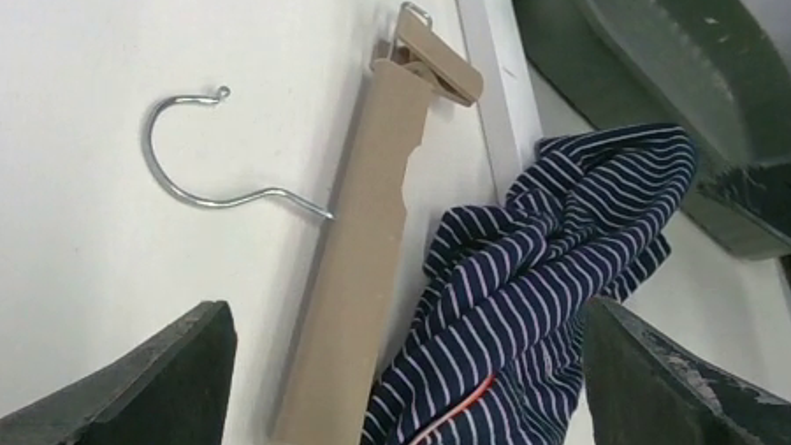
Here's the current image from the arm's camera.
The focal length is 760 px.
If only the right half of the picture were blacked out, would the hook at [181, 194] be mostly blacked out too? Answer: No.
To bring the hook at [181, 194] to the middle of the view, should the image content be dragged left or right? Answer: Right.
